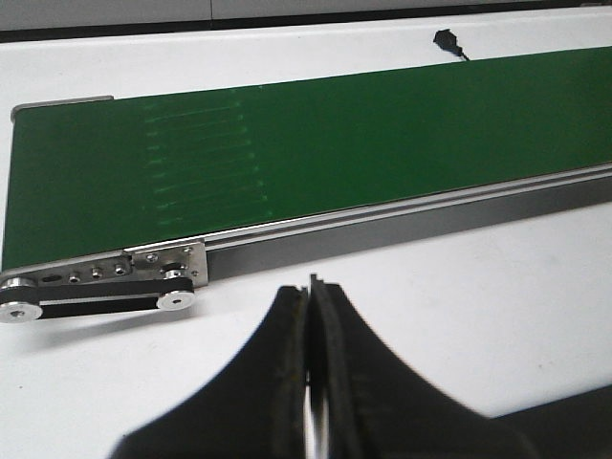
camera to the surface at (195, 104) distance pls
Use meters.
0.410 meters from the camera.

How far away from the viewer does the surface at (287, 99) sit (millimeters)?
425 millimeters, roughly.

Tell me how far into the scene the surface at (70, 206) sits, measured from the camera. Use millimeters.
The camera is 338 millimeters from the surface at (70, 206).

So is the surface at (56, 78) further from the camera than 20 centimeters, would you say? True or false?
true

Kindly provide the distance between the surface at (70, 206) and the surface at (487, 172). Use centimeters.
I get 32.7 centimeters.

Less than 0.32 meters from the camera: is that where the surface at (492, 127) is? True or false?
false

